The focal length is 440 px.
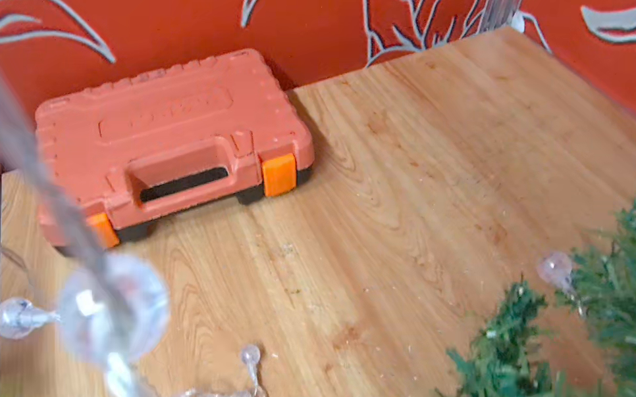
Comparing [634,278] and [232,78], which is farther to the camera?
[232,78]

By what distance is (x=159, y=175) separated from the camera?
0.439 m

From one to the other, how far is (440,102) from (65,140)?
0.438m

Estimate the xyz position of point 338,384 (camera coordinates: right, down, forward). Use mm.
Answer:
(15, 140, 347)

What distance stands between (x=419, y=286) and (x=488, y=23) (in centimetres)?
49.6

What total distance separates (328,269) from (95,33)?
36.0 centimetres

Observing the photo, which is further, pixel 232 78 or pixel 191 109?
pixel 232 78

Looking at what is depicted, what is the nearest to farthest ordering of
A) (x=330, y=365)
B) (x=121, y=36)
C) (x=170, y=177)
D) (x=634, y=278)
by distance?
(x=634, y=278) < (x=330, y=365) < (x=170, y=177) < (x=121, y=36)

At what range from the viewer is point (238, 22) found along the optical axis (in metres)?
0.563

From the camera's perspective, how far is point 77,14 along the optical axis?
0.475m

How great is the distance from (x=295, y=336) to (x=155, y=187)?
20.3 cm

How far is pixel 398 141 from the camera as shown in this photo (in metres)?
0.530

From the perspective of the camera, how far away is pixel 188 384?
0.343 meters

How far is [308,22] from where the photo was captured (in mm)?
609

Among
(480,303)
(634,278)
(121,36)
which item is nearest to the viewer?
(634,278)

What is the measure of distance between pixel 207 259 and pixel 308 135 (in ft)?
0.503

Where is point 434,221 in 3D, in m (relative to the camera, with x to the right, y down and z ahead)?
(0.115, 0.023, 0.456)

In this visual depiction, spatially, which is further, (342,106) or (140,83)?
(342,106)

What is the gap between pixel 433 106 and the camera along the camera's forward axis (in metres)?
0.573

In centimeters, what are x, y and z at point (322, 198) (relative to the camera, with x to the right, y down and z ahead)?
(0.3, 0.1, 47.3)

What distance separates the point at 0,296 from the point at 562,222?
21.51 inches

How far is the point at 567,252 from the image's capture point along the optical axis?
0.434 m

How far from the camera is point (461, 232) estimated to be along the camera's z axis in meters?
0.446
